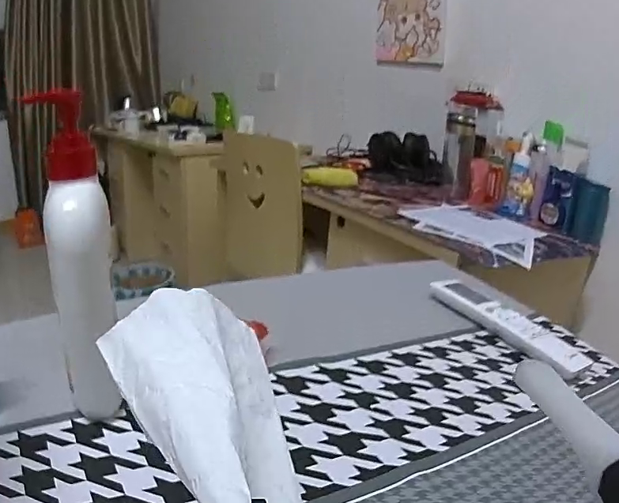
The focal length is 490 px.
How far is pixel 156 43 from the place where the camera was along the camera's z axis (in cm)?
342.1

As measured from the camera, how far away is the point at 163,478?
0.230 meters

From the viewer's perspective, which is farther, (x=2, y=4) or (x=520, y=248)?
(x=2, y=4)

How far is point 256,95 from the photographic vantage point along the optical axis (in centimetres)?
234.0

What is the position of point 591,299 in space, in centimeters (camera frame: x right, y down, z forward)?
(71.0, 6.9, 107.8)

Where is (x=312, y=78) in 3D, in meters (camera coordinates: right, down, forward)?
(0.034, -0.726, 1.942)

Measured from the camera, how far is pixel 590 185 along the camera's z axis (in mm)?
1011

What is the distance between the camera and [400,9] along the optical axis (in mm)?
1480

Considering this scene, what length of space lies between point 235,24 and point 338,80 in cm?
95.1

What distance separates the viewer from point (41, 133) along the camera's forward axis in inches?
122.62

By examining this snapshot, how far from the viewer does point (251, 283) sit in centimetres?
49.7

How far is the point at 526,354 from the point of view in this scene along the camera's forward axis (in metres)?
0.421

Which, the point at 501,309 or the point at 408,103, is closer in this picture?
the point at 501,309

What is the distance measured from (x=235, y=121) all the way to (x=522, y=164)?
1723 millimetres

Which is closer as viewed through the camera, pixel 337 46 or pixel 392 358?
pixel 392 358

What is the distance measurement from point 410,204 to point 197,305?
35.14 inches

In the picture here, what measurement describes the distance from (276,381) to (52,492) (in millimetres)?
171

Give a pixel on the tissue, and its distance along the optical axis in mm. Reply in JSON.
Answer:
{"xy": [213, 392], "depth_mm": 112}
